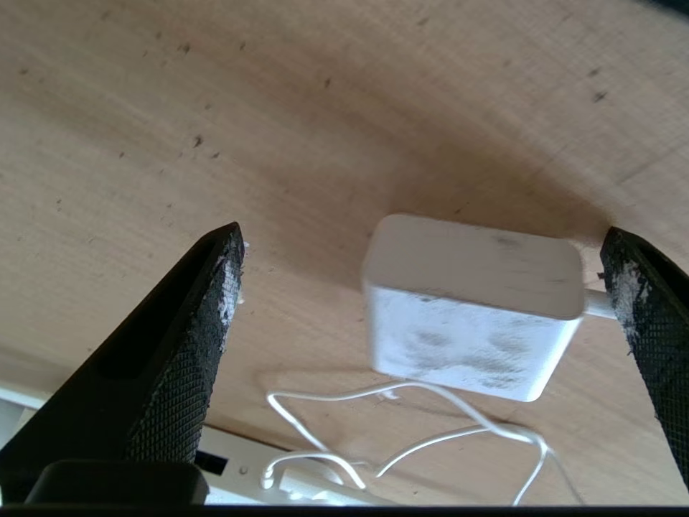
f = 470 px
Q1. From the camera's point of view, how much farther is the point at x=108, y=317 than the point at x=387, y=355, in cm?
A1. 10.1 cm

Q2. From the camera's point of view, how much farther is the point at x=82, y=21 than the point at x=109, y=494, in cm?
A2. 6.2 cm

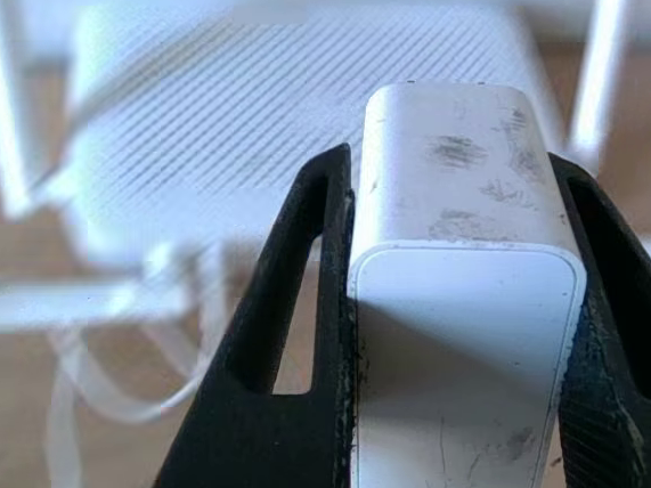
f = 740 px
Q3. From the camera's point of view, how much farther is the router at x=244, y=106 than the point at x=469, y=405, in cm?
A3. 23.4 cm

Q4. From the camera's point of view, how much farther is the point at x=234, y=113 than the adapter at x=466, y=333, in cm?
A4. 23.9 cm

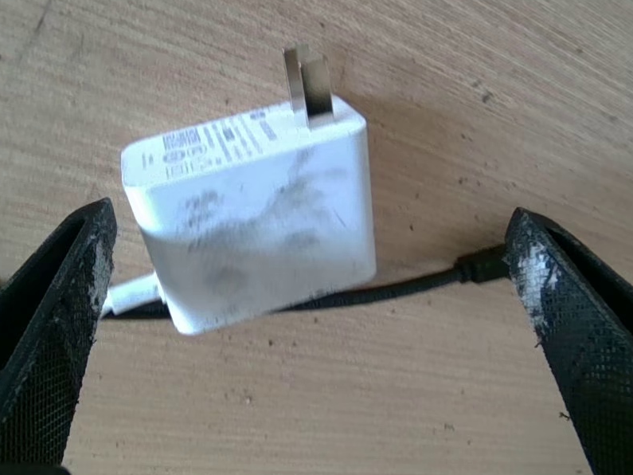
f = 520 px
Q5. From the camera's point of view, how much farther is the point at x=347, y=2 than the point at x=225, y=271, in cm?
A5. 2.3 cm

